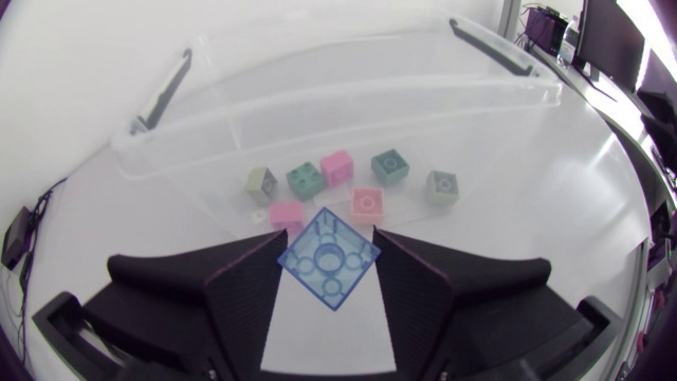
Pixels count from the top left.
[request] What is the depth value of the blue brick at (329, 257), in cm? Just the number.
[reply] 9.1
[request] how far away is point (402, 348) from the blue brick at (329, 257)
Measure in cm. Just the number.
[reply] 4.6
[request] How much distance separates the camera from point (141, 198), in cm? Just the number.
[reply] 27.8
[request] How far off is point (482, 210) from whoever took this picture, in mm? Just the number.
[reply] 240
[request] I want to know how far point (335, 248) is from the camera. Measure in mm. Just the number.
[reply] 93
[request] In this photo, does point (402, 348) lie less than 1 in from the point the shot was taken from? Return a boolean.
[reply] False
